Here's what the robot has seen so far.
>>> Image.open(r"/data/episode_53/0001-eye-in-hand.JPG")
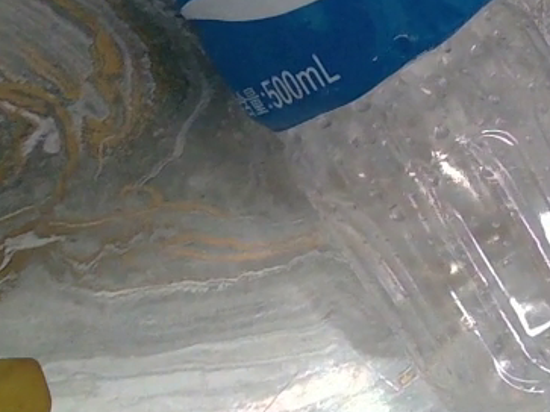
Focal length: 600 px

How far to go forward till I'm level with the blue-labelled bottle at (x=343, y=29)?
3.2 centimetres
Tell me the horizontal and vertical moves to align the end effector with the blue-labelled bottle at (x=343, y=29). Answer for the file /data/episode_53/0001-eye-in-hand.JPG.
0.0 centimetres right; 4.9 centimetres up
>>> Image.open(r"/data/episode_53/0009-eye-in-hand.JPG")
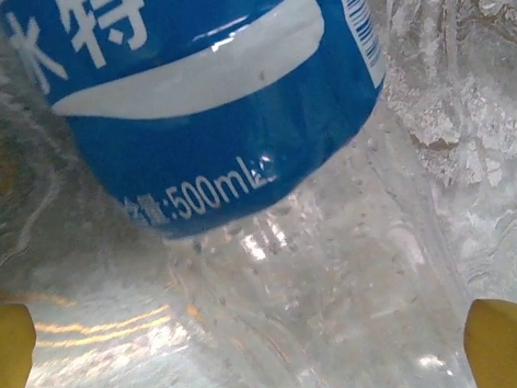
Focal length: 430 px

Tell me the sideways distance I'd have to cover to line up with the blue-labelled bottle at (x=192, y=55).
0.8 centimetres left
